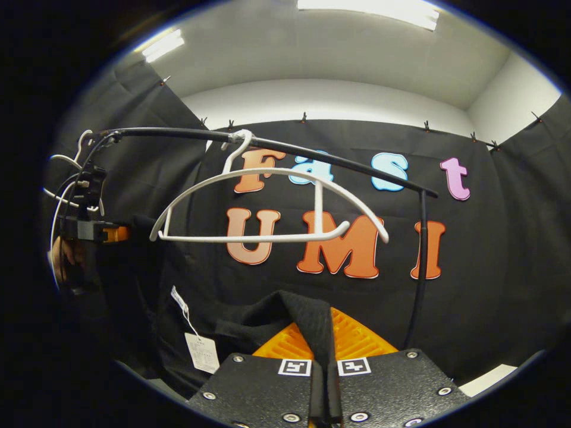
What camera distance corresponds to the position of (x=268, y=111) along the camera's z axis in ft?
4.968

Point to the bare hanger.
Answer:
(247, 239)

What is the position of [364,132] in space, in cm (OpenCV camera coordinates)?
(42.9, -53.6, 92.7)

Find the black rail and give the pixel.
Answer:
[162,132]

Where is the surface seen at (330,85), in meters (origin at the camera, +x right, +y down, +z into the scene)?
(0.407, -1.624, 1.598)

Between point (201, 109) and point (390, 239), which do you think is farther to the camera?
point (201, 109)

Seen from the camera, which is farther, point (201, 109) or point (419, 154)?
point (201, 109)

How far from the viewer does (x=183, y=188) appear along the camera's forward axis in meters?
1.119

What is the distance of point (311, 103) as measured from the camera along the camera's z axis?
153.9 cm

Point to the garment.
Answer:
(295,315)

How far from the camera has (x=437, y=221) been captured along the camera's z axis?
66.3 centimetres

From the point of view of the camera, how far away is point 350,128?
971 millimetres

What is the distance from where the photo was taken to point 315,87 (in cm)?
159.6

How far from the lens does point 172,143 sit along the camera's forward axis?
3.240 ft

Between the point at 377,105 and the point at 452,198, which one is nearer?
the point at 452,198

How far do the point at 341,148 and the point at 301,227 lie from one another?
52.7 centimetres

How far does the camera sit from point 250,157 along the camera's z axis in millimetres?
1154

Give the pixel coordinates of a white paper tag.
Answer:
(202,351)

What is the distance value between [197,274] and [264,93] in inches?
76.94

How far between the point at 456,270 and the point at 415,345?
0.475 metres

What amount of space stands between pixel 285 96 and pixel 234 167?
1097 millimetres
